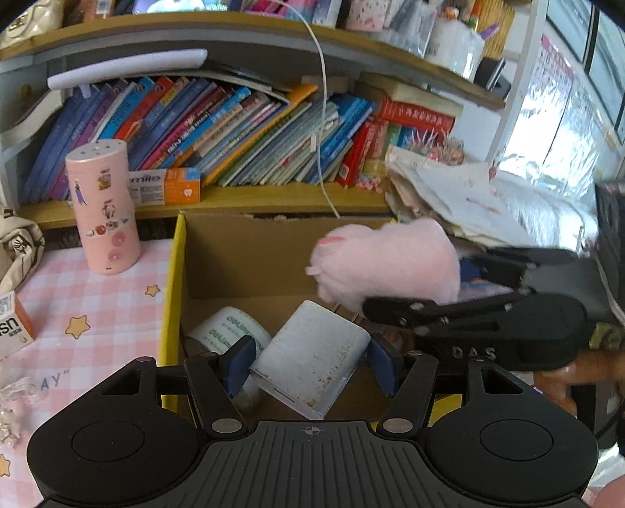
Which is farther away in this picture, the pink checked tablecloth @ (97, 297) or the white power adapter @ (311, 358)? the pink checked tablecloth
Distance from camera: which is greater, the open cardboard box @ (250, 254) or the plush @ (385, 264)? the open cardboard box
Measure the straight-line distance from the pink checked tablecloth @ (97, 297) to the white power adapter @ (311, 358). about 0.317 m
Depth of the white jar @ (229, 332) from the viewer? about 0.211 m
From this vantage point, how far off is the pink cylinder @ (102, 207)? about 0.269 m
